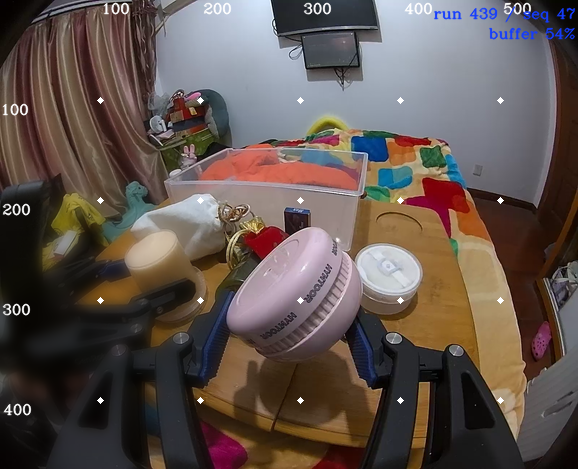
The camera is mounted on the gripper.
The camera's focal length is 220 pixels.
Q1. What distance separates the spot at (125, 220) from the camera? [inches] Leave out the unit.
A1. 58.1

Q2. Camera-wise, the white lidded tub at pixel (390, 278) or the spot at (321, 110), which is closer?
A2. white lidded tub at pixel (390, 278)

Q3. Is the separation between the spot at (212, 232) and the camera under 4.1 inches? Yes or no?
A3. No.

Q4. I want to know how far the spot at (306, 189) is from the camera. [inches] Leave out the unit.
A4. 8.4

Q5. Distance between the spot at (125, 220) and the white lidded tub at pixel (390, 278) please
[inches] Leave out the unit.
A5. 75.0

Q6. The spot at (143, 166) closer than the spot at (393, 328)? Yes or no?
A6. No.

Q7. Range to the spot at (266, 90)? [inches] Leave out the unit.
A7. 59.4

